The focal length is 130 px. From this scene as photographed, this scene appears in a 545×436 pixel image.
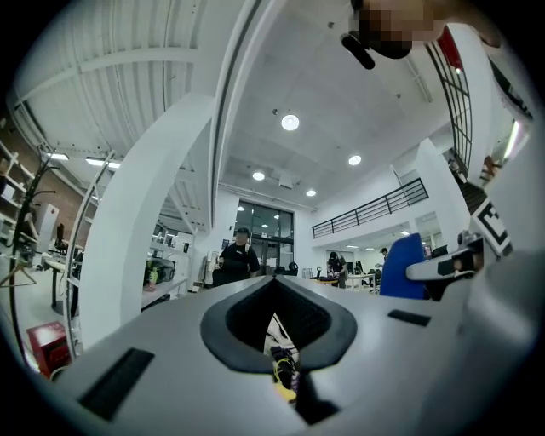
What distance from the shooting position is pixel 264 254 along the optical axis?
659.5 centimetres

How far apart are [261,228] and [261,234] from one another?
0.345 meters

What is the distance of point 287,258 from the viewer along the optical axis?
698.1 cm

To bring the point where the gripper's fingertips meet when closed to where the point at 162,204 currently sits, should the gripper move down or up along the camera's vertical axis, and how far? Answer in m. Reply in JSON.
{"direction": "up", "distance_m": 0.113}

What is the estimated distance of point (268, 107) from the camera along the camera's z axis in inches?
151.22

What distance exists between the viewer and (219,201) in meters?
6.213

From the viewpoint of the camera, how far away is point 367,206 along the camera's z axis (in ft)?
16.811

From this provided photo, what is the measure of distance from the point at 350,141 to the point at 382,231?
4059 mm

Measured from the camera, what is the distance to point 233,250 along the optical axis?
2028mm

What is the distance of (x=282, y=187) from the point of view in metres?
7.479

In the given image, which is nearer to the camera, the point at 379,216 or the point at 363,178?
the point at 379,216

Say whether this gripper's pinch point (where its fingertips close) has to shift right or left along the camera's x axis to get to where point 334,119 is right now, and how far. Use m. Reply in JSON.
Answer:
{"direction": "right", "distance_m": 2.374}

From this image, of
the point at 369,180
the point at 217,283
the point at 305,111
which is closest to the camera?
the point at 217,283

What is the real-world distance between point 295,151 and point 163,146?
19.235 ft

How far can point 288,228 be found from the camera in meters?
7.715

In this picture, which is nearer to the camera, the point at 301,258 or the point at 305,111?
the point at 305,111

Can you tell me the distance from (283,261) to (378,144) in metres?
7.523

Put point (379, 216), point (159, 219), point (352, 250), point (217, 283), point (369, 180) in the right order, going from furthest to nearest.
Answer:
point (352, 250), point (369, 180), point (379, 216), point (159, 219), point (217, 283)

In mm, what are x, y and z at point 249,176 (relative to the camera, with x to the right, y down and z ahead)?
(-1301, -2159, 7028)

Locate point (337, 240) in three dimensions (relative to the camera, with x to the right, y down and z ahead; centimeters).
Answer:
(334.5, 131.8, 608.8)

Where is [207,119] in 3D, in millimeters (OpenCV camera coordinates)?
(-597, -880, 951)

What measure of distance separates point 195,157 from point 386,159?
26.017 feet

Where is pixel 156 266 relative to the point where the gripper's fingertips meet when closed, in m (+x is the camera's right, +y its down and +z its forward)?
(-1.268, 0.515, 0.949)

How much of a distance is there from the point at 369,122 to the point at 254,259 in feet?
20.608

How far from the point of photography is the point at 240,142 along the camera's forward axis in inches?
205.18

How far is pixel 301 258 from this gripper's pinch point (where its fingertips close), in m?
7.389

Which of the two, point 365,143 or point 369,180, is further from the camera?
point 369,180
